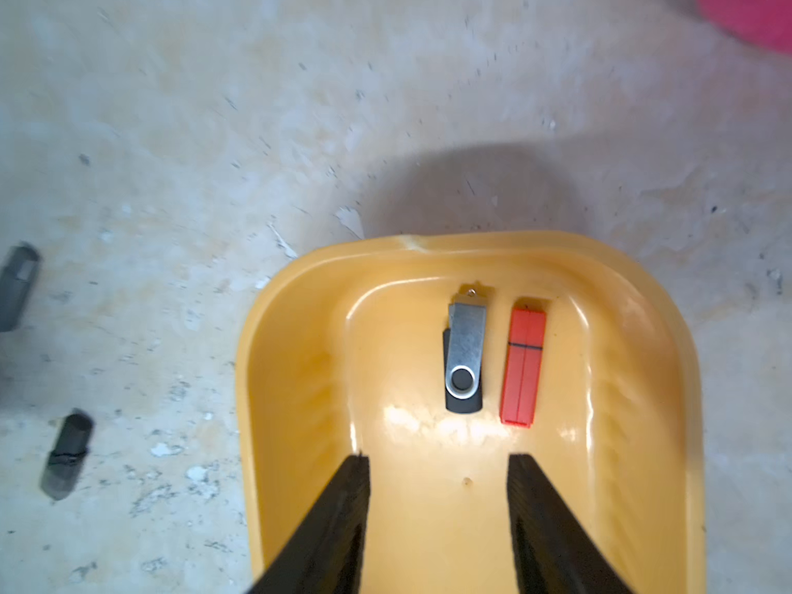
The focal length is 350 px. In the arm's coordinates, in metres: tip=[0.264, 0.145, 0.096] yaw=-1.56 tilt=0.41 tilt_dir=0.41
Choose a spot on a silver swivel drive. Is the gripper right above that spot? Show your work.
Silver swivel drive: pixel (464, 354)
Spot straight below the gripper: (451, 373)
Offset right in the image ≈ 0.006 m
Offset up in the image ≈ 0.010 m
Image right, in the arm's axes = (cos(yaw), sin(yaw)) = (cos(-1.56), sin(-1.56)) = (0.011, -1.000)
Image up, in the arm's axes = (-sin(yaw), cos(yaw)) = (1.000, 0.011)
Move = offset right × image right + offset up × image up = 0.006 × (0.011, -1.000) + 0.010 × (1.000, 0.011) = (0.010, -0.006) m
Goal = tip + move = (0.264, 0.145) + (0.010, -0.006) = (0.274, 0.139) m
Length of the move = √(0.010² + (-0.006)²) = 0.012 m
Lined up (within 0.02 m)? 0.012 < 0.02, so yes
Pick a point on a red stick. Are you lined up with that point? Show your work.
Red stick: pixel (524, 367)
Spot straight below the gripper: (451, 373)
Offset right in the image ≈ 0.034 m
Offset up in the image ≈ 0.005 m
Image right, in the arm's axes = (cos(yaw), sin(yaw)) = (cos(-1.56), sin(-1.56)) = (0.011, -1.000)
Image up, in the arm's axes = (-sin(yaw), cos(yaw)) = (1.000, 0.011)
Move = offset right × image right + offset up × image up = 0.034 × (0.011, -1.000) + 0.005 × (1.000, 0.011) = (0.005, -0.034) m
Goal = tip + move = (0.264, 0.145) + (0.005, -0.034) = (0.269, 0.111) m
Length of the move = √(0.005² + (-0.034)²) = 0.034 m
Lined up (within 0.02 m)? 0.034 ≥ 0.02, so no
